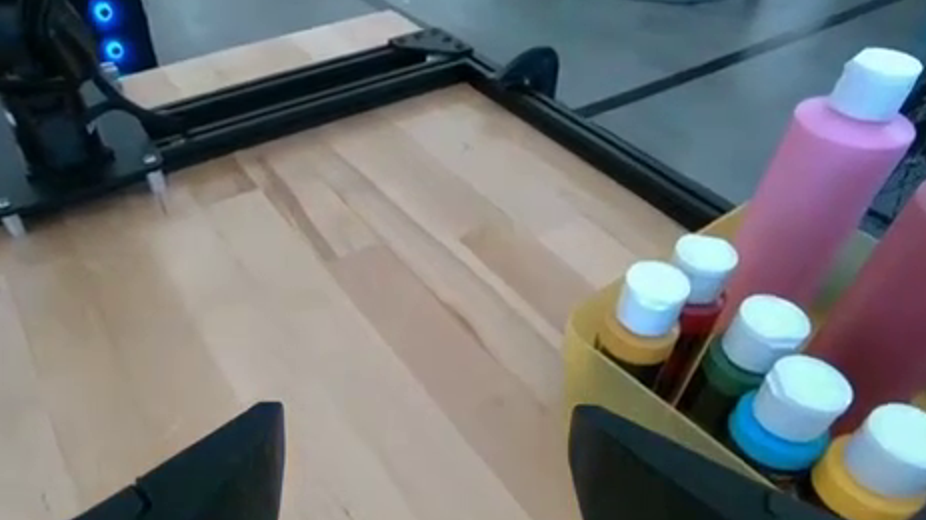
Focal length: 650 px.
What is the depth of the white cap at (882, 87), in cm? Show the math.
Real size ≈ 2.7 cm
Edges: (845, 69), (904, 98)
Size in the image = √((904 − 845)² + (98 − 69)²) = 66 px
Depth = focal length × real size ÷ size in the image = 650 × 2.7 ÷ 66 = 26.6 cm
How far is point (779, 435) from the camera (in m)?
0.25
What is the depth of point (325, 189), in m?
0.51
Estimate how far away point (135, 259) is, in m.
0.45
